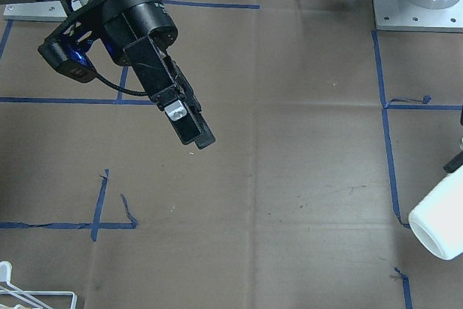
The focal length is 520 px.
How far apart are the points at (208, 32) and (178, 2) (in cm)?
10.6
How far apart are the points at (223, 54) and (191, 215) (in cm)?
33.9
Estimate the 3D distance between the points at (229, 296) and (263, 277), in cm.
5.8
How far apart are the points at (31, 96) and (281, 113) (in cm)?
45.5
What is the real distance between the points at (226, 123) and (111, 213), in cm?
25.0
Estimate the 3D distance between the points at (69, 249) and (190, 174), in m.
0.221
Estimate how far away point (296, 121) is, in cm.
95.3
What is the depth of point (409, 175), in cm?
91.3
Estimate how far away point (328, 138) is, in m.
0.943
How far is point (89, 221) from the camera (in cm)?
84.5
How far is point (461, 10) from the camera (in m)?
1.094
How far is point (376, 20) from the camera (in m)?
1.081
